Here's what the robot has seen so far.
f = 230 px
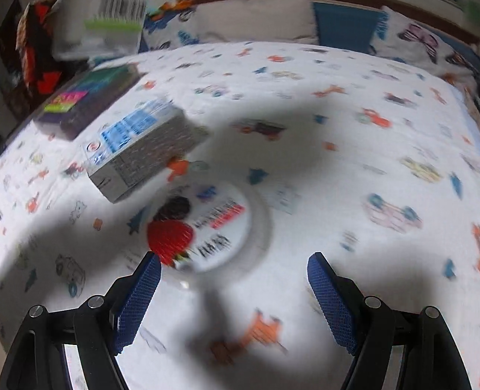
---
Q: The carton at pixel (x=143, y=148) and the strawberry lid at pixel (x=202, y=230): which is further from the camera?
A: carton
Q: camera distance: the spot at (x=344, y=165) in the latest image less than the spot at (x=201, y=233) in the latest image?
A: no
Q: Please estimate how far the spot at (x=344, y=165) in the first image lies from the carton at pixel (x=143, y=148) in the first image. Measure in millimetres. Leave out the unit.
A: 178
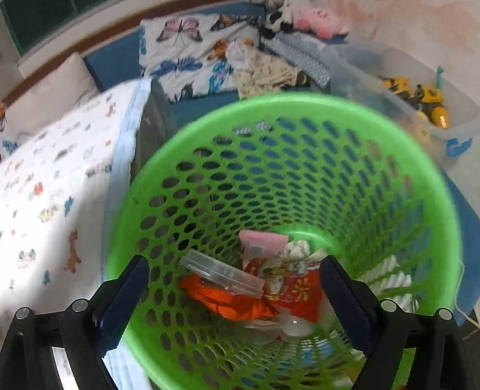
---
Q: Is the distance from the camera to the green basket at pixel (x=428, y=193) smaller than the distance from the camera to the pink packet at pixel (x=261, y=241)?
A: yes
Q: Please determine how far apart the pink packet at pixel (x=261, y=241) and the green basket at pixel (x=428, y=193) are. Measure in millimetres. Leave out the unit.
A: 246
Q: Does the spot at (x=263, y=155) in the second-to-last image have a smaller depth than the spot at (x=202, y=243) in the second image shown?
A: yes
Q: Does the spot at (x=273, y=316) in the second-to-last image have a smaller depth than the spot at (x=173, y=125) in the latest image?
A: yes
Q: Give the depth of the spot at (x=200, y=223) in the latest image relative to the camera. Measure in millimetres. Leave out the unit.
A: 274
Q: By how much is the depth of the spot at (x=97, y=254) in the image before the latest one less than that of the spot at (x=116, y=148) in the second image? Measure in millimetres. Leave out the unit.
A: 113
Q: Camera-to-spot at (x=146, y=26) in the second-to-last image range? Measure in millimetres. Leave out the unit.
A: 1093
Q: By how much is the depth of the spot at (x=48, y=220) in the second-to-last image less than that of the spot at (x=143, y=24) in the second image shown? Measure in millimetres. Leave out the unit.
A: 610
